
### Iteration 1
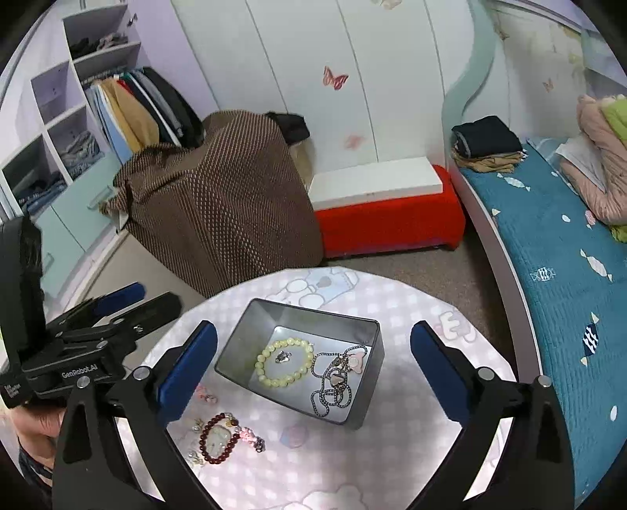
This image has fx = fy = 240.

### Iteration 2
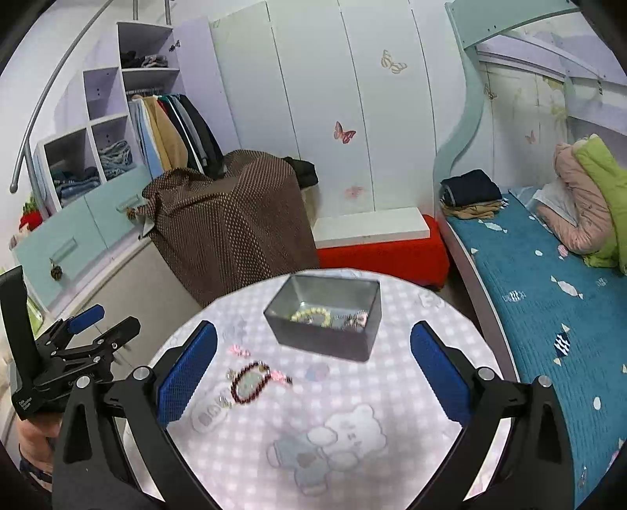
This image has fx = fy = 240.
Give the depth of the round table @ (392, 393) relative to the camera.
Approx. 24.7cm
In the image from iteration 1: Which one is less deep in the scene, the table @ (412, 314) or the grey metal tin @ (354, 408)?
The grey metal tin
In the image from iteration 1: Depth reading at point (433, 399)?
Approx. 18.4cm
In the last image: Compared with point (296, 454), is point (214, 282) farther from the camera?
Yes
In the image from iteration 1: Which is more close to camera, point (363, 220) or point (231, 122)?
Point (231, 122)
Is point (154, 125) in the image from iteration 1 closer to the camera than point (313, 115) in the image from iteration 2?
Yes
